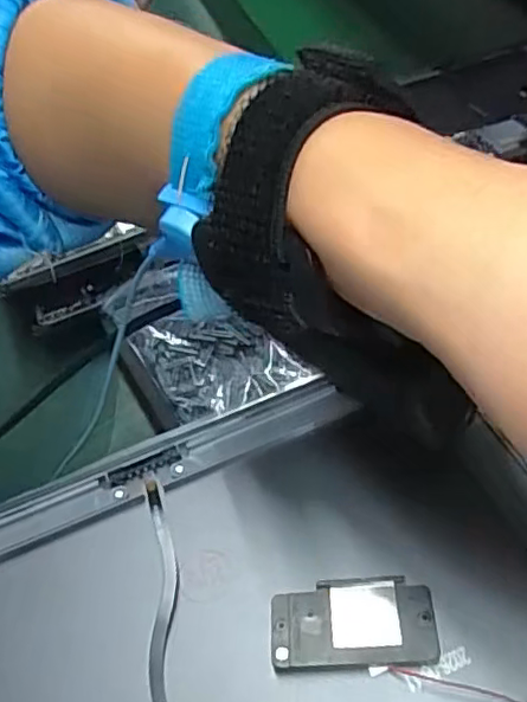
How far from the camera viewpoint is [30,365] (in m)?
0.47

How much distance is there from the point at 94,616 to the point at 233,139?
0.421 feet

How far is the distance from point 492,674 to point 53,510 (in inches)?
4.98

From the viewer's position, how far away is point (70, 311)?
463 millimetres

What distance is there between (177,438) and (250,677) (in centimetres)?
7.1

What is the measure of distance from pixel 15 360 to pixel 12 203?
271mm

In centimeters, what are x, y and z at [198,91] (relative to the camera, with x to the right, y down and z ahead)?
(-1.5, -6.0, 15.6)

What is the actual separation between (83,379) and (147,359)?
51 millimetres

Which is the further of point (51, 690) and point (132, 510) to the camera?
point (132, 510)

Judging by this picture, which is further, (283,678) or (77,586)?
(77,586)

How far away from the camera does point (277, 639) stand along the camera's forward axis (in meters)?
0.17

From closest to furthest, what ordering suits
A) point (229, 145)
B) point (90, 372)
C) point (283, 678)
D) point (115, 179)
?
1. point (229, 145)
2. point (283, 678)
3. point (115, 179)
4. point (90, 372)

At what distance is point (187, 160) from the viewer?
155 millimetres

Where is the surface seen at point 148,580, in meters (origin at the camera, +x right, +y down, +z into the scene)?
(-0.031, 0.062, 0.186)

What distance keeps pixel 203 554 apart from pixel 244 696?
38mm

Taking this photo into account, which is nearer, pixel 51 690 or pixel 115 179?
pixel 51 690

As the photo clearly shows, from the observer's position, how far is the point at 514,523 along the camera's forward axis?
18.0 cm

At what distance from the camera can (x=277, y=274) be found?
0.471 feet

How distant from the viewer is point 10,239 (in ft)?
0.82

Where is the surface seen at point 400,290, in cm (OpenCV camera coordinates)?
(2.4, -1.1, 11.9)

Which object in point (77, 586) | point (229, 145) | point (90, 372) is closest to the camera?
point (229, 145)

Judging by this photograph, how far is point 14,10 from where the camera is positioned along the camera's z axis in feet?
0.66

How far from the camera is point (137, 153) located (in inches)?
8.26
